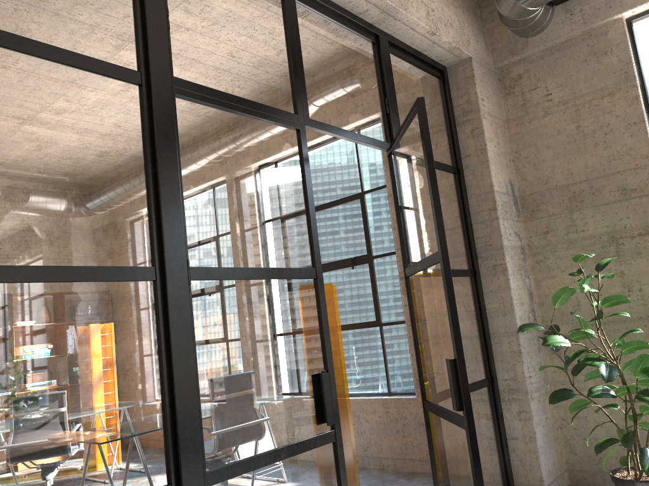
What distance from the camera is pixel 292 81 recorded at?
286 cm

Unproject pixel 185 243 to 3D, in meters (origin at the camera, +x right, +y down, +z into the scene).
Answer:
(-0.53, 0.00, 2.12)

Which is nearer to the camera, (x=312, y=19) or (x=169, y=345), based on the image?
(x=169, y=345)

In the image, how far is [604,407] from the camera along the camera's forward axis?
3.46 m

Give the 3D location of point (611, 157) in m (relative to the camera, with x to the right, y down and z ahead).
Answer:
(1.98, -0.59, 3.88)

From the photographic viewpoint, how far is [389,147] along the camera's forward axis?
3356 millimetres

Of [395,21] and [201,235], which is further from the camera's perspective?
[395,21]

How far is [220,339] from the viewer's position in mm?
2208

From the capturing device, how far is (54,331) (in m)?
1.73

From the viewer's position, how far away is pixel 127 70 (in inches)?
82.9

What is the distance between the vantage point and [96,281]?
1863mm

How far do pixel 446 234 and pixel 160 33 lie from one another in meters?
2.30

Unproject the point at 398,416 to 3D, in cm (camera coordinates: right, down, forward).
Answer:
(65, 152, 491)

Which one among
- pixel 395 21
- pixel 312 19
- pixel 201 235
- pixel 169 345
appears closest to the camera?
pixel 169 345

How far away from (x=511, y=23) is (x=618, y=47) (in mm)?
739

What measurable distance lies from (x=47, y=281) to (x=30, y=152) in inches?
16.4

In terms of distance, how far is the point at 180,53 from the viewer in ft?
7.64

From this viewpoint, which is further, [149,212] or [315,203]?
[315,203]

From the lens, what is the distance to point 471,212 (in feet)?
13.3

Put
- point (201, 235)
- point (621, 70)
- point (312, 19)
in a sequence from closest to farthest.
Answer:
point (201, 235) → point (312, 19) → point (621, 70)

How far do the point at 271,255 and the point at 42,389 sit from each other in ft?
3.60

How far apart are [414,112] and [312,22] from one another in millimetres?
828

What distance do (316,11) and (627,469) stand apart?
3.18 metres
